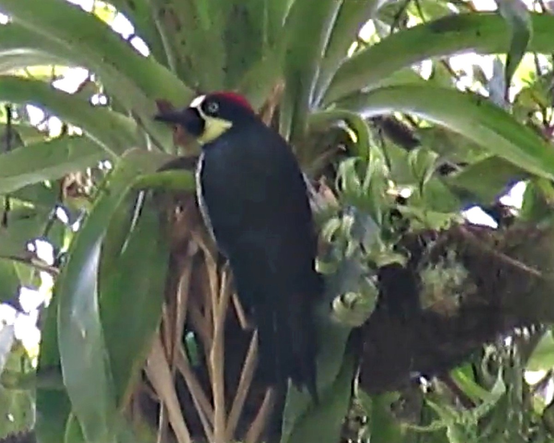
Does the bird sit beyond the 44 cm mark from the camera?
yes
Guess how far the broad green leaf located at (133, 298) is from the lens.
approximately 105.5 cm
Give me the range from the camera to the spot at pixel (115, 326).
approximately 105.1 cm
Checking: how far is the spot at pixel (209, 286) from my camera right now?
approximately 109.9 cm
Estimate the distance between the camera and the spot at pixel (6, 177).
approximately 114.6 cm
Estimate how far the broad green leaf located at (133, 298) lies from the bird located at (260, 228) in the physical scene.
approximately 9.3 cm
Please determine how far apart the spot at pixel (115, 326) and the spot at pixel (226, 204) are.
approximately 10.5 cm
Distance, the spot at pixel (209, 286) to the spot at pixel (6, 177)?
approximately 16.3 cm
